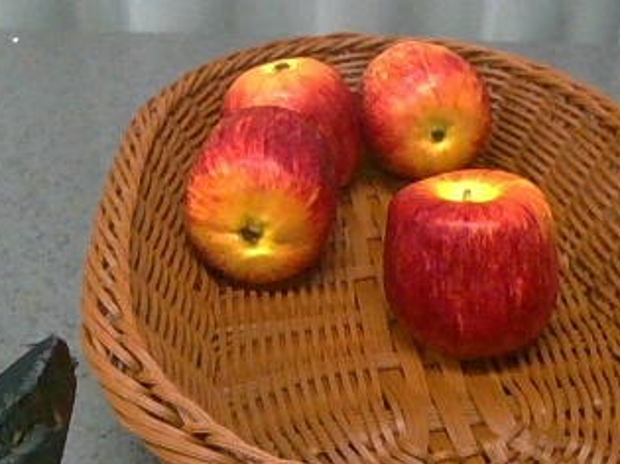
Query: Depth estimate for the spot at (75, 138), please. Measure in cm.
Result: roughly 49.0 cm
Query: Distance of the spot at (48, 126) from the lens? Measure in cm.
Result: roughly 50.3 cm
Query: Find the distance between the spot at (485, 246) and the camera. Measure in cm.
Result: roughly 26.8 cm
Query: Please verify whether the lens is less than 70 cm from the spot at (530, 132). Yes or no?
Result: yes
